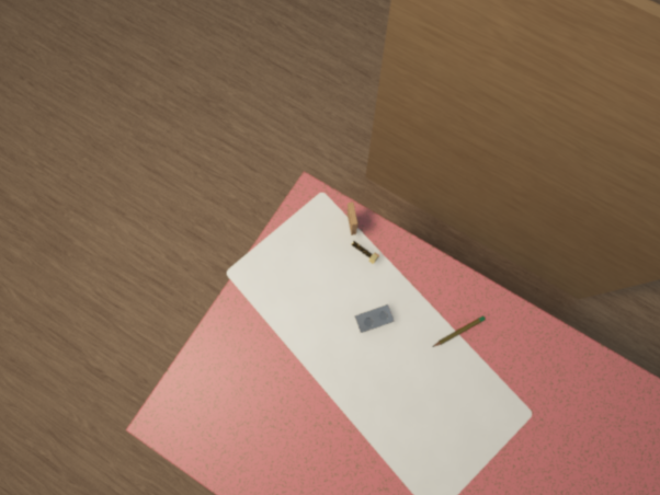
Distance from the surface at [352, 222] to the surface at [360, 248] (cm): 6.7 centimetres
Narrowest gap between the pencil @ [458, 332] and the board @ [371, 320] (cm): 8.0 centimetres
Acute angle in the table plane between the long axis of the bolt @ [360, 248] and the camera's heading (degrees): 48°
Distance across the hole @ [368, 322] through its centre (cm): 1.6 centimetres
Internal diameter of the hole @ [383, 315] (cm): 1.6 centimetres
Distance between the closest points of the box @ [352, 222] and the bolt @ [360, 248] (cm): 1.3 centimetres
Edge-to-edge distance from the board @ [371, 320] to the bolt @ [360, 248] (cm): 7.9 centimetres
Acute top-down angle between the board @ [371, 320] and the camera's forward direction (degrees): 76°
